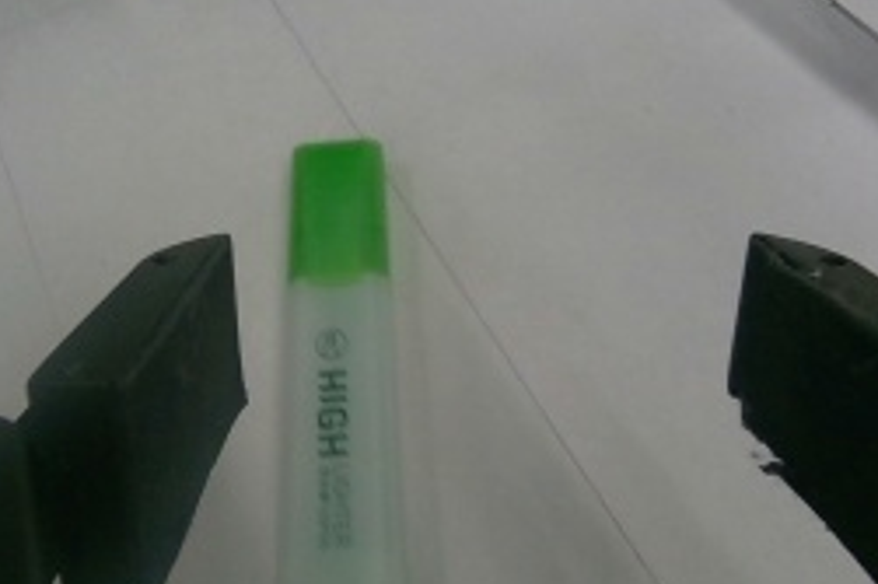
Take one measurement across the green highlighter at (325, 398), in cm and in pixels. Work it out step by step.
Real size ≈ 2.3 cm
Opposite edges: (285, 398), (393, 398)
Apparent size = 393 − 285 = 108 px
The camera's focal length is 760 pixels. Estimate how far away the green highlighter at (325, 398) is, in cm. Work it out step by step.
Depth = focal length × real size / apparent size = 760 × 2.3 / 108 = 16.2 cm
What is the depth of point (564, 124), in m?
0.21
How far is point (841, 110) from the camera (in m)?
0.20
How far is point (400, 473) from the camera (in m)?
0.16
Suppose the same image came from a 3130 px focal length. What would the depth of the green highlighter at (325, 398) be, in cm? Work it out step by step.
Depth = focal length × real size / apparent size = 3130 × 2.3 / 108 = 66.7 cm
